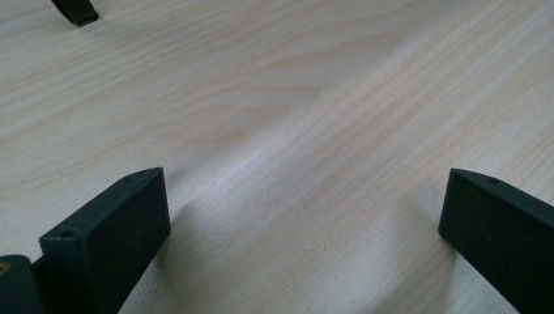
Where in the image do you see a wooden board, and how far from the camera (in centimetres)? Not visible? Then just say "null". Answer: (294, 131), 15 cm
